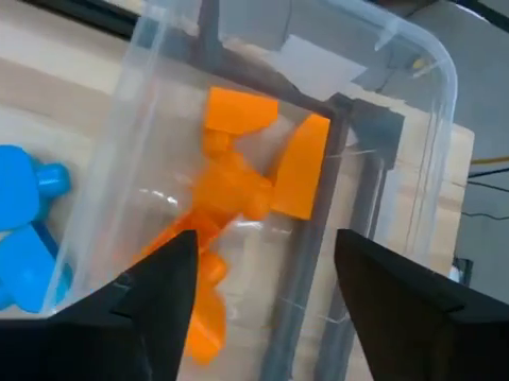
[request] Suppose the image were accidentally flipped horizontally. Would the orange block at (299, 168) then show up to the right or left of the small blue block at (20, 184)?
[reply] left
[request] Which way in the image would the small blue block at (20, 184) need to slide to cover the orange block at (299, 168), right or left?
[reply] right
